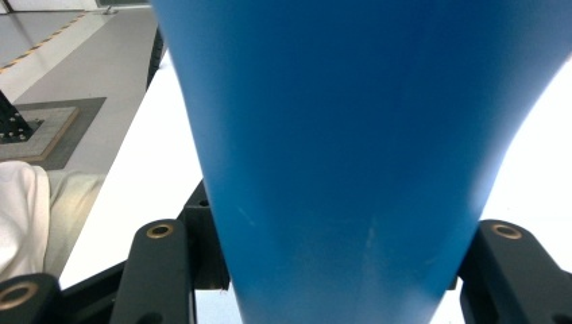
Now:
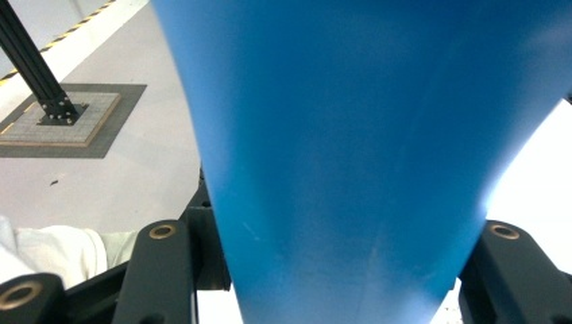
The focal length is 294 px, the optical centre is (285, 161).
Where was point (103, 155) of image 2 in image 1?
[62, 166]
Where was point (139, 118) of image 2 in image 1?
[100, 127]
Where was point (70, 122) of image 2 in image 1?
[24, 138]
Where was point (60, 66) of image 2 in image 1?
[11, 90]
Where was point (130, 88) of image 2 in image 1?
[88, 102]
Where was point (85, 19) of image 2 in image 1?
[36, 46]
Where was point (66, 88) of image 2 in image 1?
[19, 108]
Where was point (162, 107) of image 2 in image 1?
[124, 115]
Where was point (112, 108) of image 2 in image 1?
[70, 121]
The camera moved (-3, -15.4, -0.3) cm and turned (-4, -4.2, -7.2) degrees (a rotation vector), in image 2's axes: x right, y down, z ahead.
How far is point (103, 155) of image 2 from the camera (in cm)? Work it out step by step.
In image 1: (62, 166)
Lens distortion: small
Without the rotation = (62, 166) rotated by (4, 4.2, 7.2) degrees = (96, 120)
Disparity in y = 120 - 155 = -35 px
Pixels from centre = 120 - 161 = -41 px
Depth = (focal length · move down - pixels from centre · move ahead) / disparity = (294 · (-15.4) - (-41) · (-0.3)) / (-35) = (-4527.6 - 12.3) / (-35) = -4539.9 / (-35) = 129.7 cm
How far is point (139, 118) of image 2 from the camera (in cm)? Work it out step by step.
In image 1: (100, 127)
Lens distortion: small
Without the rotation = (100, 127) rotated by (4, 4.2, 7.2) degrees = (133, 87)
Disparity in y = 87 - 118 = -31 px
Pixels from centre = 87 - 161 = -74 px
Depth = (focal length · move down - pixels from centre · move ahead) / disparity = (294 · (-15.4) - (-74) · (-0.3)) / (-31) = (-4527.6 - 22.2) / (-31) = -4549.8 / (-31) = 146.8 cm
